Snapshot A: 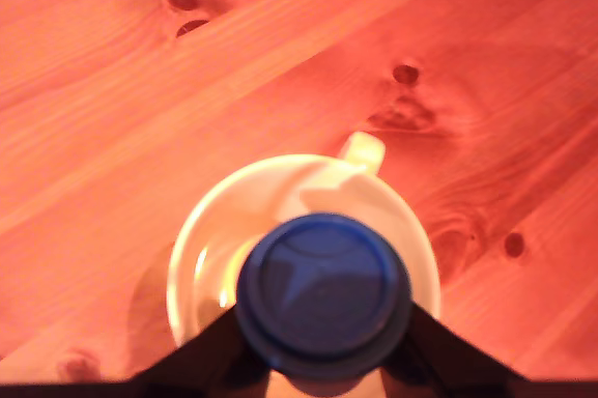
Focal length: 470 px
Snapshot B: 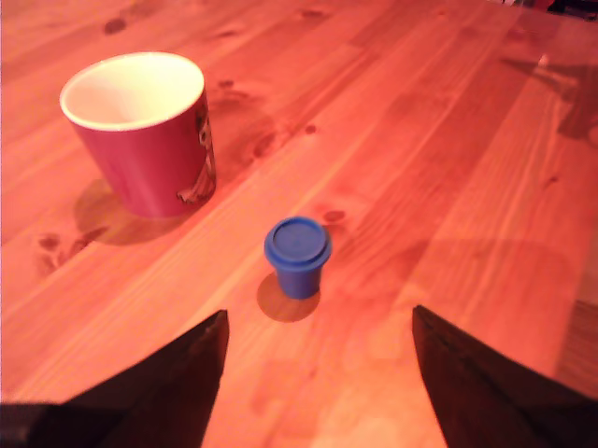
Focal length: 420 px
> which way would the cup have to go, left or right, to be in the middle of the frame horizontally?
right
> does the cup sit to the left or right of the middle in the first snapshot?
left
